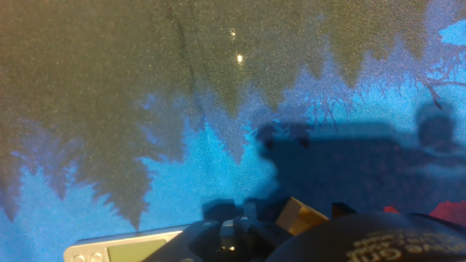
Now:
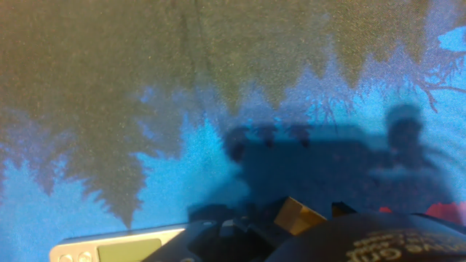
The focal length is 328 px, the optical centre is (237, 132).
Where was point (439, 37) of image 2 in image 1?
[440, 31]
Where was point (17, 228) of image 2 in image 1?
[34, 231]
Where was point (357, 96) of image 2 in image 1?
[357, 95]
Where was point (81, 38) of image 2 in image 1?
[86, 51]
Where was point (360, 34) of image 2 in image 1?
[357, 33]
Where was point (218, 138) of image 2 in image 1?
[219, 141]
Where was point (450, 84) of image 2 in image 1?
[454, 79]
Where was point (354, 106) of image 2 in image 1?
[354, 105]
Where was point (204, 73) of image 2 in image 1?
[202, 79]
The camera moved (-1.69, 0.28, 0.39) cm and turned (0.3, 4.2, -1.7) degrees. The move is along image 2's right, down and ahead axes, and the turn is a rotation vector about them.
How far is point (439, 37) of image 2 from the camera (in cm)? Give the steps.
Same point in image 1: (440, 31)
Lens distortion: small
Without the rotation = (440, 31) rotated by (-0.3, -4.2, 1.7) degrees = (411, 42)
Shift in x = 411 − 439 = -28 px
Pixels from centre = 411 − 237 = 174 px
Depth = (focal length × move right − pixels from centre × move ahead) / shift = (328 × (-1.69) − 174 × 0.39) / (-28) = (-554.32 − 67.86) / (-28) = -622.18 / (-28) = 22.2 cm
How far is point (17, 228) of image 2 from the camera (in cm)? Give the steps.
Same point in image 1: (34, 231)
Lens distortion: small
Without the rotation = (34, 231) rotated by (-0.3, -4.2, 1.7) degrees = (-4, 231)
Shift in x = -4 − 17 = -21 px
Pixels from centre = -4 − 237 = -241 px
Depth = (focal length × move right − pixels from centre × move ahead) / shift = (328 × (-1.69) − (-241) × 0.39) / (-21) = (-554.32 − (-93.99)) / (-21) = -460.33 / (-21) = 21.9 cm
